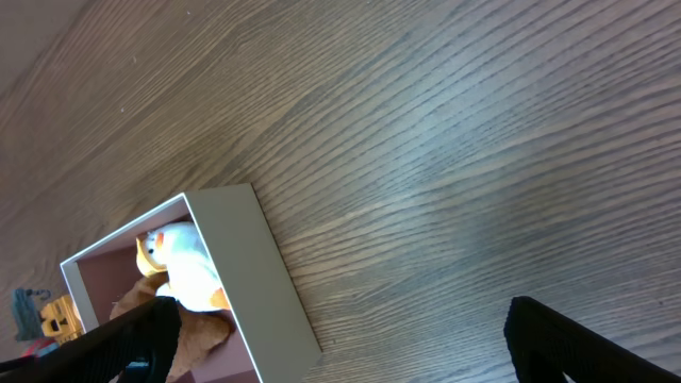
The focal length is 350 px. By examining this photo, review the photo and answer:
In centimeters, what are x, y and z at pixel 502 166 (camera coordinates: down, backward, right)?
(-1.9, -27.2, 13.0)

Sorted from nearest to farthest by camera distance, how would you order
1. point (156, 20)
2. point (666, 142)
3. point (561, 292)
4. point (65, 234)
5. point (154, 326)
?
1. point (154, 326)
2. point (666, 142)
3. point (561, 292)
4. point (156, 20)
5. point (65, 234)

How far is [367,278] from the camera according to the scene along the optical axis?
324mm

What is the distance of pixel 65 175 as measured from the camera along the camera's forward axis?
1.565 ft

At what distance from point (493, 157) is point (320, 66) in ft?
0.563

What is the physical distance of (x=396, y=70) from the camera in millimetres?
295

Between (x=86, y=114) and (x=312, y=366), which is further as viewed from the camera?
(x=86, y=114)

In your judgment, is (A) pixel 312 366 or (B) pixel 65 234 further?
(B) pixel 65 234

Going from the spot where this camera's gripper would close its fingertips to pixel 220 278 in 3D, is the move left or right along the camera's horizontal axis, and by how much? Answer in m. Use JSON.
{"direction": "left", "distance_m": 0.093}

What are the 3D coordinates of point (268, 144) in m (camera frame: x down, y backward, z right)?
(-0.046, -0.349, -0.069)

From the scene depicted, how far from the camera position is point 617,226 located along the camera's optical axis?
0.812 ft

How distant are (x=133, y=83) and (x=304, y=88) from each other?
232 mm

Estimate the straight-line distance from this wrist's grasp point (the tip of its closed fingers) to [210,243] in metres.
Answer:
0.213

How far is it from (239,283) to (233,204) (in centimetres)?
7.5

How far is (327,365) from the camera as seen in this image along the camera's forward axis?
0.350 metres

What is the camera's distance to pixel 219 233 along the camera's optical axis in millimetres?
294

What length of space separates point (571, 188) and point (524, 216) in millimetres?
39

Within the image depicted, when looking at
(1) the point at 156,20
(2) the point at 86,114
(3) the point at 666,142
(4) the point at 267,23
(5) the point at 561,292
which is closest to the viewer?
(3) the point at 666,142

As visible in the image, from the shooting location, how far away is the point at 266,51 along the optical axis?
339mm

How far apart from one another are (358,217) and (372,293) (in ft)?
0.238

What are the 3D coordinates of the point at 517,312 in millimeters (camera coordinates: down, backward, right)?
(32, -89, 47)

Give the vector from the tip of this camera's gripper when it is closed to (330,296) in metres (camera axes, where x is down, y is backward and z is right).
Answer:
(0.070, -0.245, -0.007)

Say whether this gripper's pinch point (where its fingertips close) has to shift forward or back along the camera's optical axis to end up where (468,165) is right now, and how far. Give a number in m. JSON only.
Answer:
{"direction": "forward", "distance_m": 0.186}

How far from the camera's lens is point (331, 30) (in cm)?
31.2

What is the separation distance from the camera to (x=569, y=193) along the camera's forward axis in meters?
0.257

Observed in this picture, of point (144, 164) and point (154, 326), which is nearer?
point (154, 326)

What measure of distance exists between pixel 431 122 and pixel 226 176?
0.722 ft
